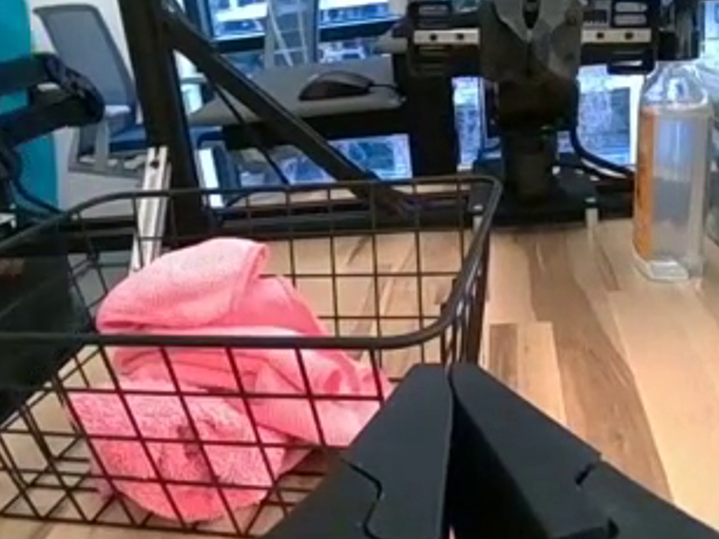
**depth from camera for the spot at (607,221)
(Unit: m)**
0.720 metres

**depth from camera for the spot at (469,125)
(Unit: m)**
1.196 metres

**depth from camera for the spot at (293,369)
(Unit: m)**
0.376 metres

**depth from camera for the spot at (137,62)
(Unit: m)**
0.750 metres

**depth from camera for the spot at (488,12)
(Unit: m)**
0.536 metres

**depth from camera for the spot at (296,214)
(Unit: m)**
0.827 metres

